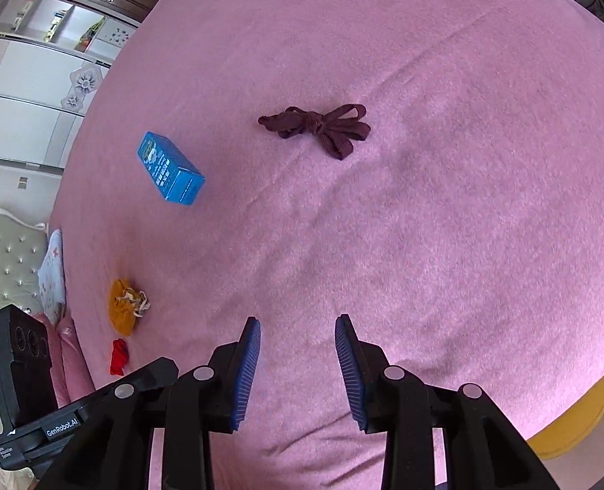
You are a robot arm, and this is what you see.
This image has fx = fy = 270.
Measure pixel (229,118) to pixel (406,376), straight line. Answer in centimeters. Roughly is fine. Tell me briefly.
The 3D distance between pixel (229,118) and pixel (406,376) comes to 37 cm.

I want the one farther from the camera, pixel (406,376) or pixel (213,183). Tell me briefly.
Checking pixel (406,376) against pixel (213,183), the farther from the camera turns out to be pixel (213,183).

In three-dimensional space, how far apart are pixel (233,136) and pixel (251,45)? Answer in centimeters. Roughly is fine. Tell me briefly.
The straight-line distance between pixel (233,136) and pixel (251,45) is 18 cm.

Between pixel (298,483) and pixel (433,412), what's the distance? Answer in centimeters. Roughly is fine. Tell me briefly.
The segment joining pixel (298,483) and pixel (433,412) has a length of 29 cm.

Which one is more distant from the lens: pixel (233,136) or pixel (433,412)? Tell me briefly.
Between pixel (233,136) and pixel (433,412), the object deeper in the scene is pixel (233,136).

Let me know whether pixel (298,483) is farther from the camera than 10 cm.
Yes.

